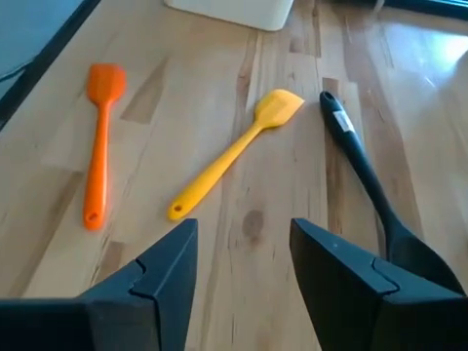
Avoiding the orange spatula at (107, 74): gripper up or down in frame? down
In the wrist camera image, does the orange spatula at (107, 74) need to be moved right or left to be at the white bin at (261, 16)? right
Considering only the image, should the yellow handle at (194, 193) be slid left or right to align with the gripper? right
If someone dragged the yellow handle at (194, 193) to the white bin at (261, 16), would that drag bring the object closer to the camera or farther from it? farther
Does the orange spatula at (107, 74) need to move down or up in the image so that it reaches the yellow handle at (194, 193)? down
To avoid the white bin at (261, 16), does the gripper need to move down or up in the image? down
